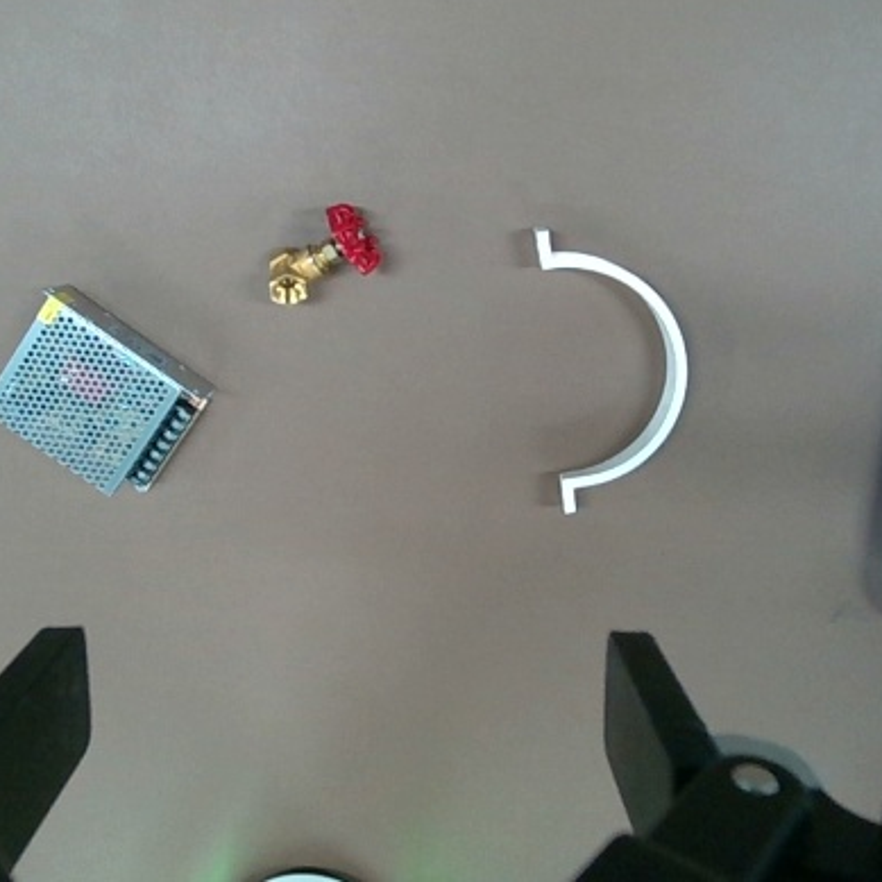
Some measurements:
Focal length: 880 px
* **jaws-to-white curved bracket at (x=554, y=259) translation:** Right: 0.110 m / up: 0.083 m / forward: 0.426 m.
* **the red-handled brass valve at (x=295, y=268) lateral offset relative to the gripper:** Left: 0.061 m.
* **gripper advance to level with the red-handled brass valve at (x=295, y=268):** 0.432 m.
